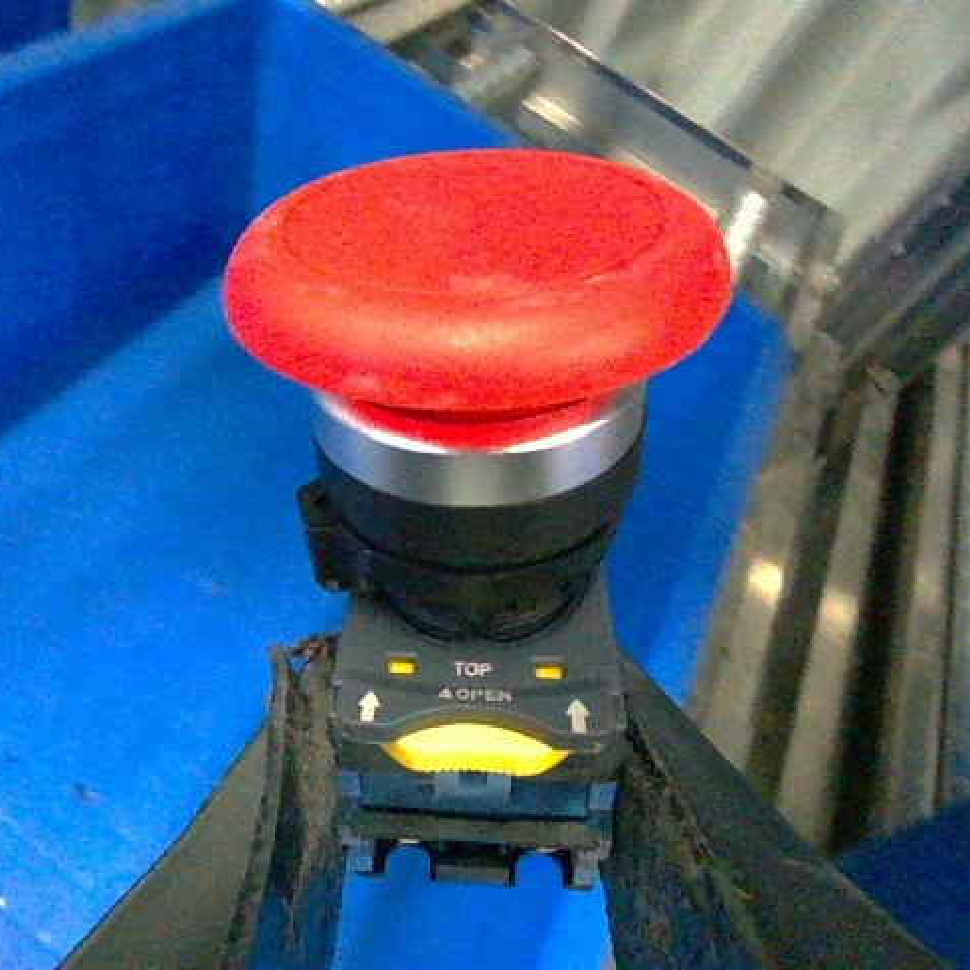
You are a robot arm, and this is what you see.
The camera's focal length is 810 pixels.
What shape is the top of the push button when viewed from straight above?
Round, like a mushroom cap
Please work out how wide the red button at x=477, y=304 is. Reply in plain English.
It measures about 43 millimeters.
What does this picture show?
A gripper holds a red mushroom-style push button with a black body above a blue bin, with metal rollers or ribbed metal off to the right.
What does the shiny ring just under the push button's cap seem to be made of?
Silver-coloured metal
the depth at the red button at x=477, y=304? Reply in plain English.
About 62 millimeters.
